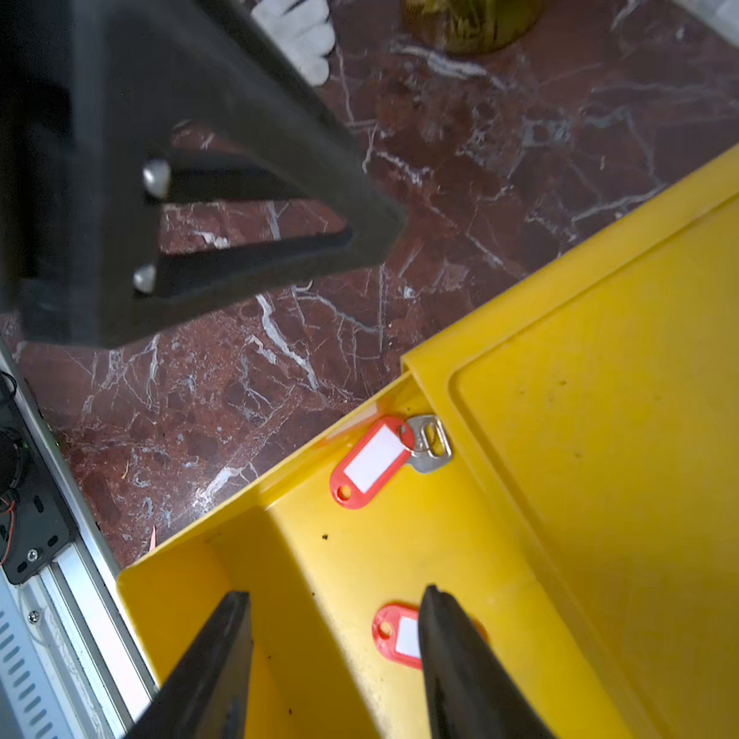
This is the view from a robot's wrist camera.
to reach the red-tagged key at (374, 460) do the jaws go right? Return a boolean.

True

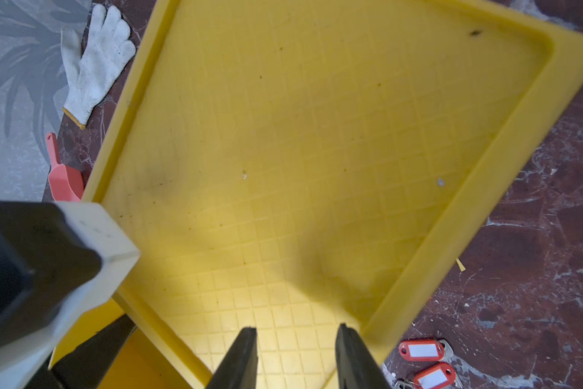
to reach the red-tagged key at (438, 376) do the jaws go right? Return a boolean.

True

